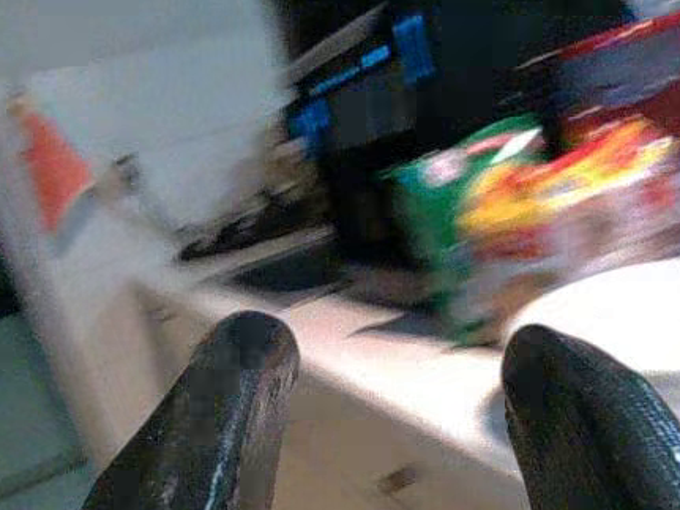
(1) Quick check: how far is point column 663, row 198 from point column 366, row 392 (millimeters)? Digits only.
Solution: 260
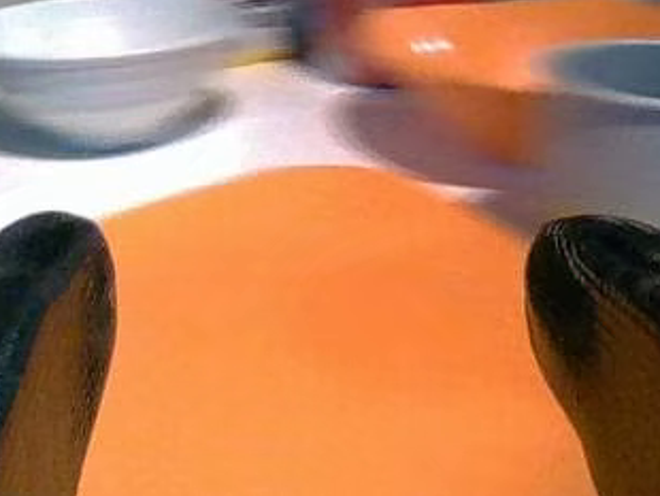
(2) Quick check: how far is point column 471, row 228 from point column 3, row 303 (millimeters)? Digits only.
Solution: 257
